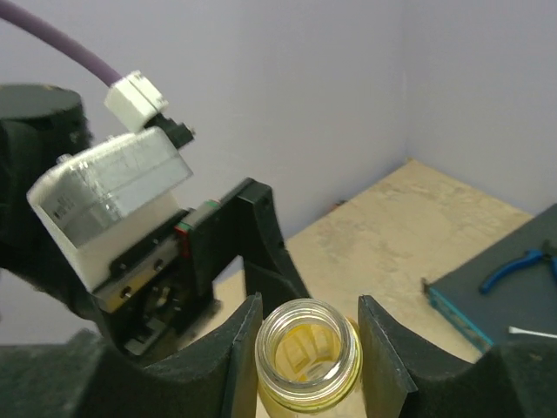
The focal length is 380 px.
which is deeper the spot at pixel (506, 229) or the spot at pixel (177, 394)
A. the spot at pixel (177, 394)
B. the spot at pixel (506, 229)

B

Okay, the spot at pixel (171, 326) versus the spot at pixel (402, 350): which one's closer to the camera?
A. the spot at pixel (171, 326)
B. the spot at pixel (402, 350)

B

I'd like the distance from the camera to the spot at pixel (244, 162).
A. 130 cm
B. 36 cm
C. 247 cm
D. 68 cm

D

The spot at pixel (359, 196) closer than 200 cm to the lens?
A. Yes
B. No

A

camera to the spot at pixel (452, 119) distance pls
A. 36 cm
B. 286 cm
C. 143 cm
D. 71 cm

D

